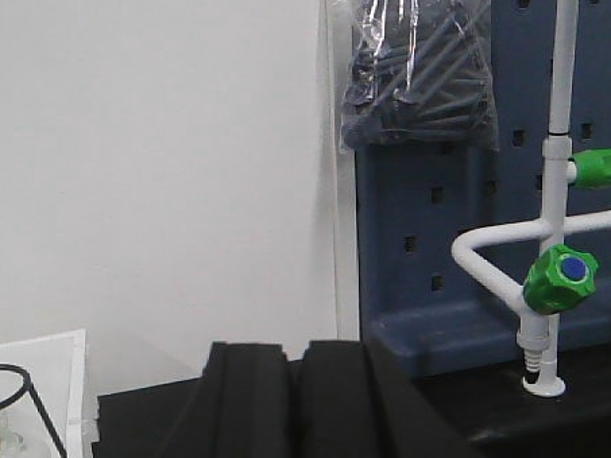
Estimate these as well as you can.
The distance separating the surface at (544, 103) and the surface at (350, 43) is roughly 25 cm.
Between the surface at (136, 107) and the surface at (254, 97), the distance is 13 cm.
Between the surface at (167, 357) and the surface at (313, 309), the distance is 18 cm.
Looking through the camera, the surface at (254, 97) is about 73 cm away.
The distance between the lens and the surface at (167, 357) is 78 cm.
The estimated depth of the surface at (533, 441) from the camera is 68 cm.
